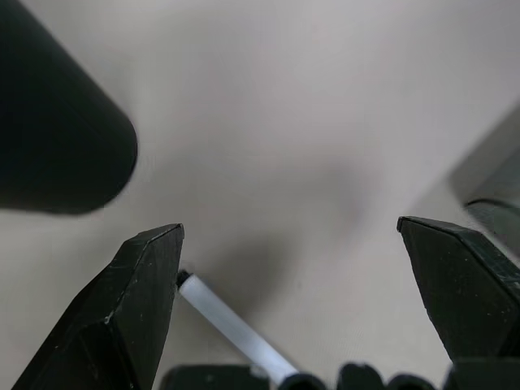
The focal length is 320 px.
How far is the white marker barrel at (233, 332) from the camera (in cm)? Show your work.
True size ≈ 1.0 cm
Edges: (227, 339), (244, 321)
Size in the image = √((244 - 227)² + (339 - 321)²) = 25 px
Distance from the camera = focal length × true size / size in the image = 320 × 1.0 / 25 = 12.8 cm
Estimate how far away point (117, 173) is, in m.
0.149
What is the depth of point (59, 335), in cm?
5.6
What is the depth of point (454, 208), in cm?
14.1
